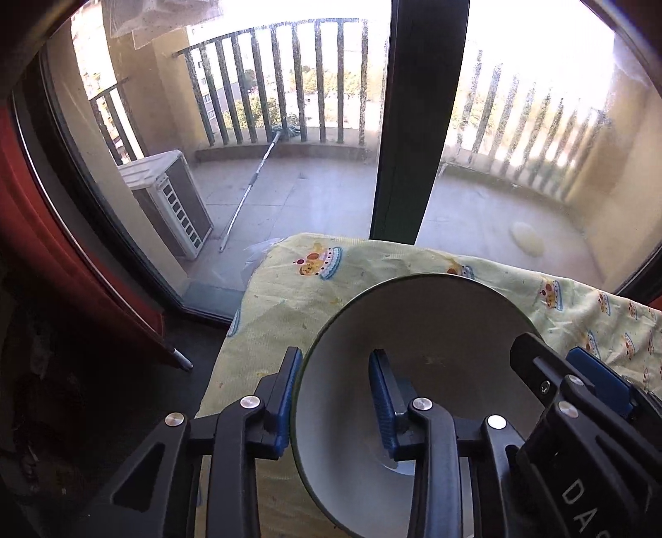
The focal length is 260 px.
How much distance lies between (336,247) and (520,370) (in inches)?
6.42

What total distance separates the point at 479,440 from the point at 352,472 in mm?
57

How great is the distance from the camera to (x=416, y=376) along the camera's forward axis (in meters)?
0.124

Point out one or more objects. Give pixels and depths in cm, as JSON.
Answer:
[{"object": "bowl", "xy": [418, 373], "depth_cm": 12.4}]

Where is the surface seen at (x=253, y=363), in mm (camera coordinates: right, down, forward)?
(-50, 46, 148)

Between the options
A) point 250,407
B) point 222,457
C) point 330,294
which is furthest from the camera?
point 330,294

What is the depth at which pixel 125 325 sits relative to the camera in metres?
0.507

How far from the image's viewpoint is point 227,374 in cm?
14.0

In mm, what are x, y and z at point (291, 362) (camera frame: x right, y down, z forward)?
(-18, 31, 103)

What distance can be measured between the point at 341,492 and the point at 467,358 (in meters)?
0.092

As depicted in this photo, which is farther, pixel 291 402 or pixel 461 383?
pixel 461 383

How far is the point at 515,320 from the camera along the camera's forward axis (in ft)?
0.348

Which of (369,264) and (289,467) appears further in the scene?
(369,264)

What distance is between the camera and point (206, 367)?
2.826ft

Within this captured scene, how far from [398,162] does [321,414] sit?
0.926 ft

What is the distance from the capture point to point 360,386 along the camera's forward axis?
11.6 cm

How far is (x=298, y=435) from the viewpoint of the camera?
8.1 cm

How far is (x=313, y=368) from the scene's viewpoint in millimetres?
98
